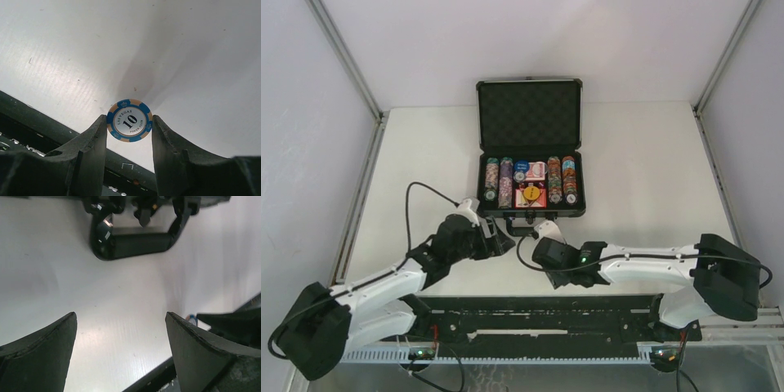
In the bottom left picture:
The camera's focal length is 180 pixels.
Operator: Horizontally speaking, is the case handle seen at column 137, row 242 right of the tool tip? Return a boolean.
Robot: True
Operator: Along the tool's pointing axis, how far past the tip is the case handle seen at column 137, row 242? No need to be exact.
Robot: Approximately 9cm
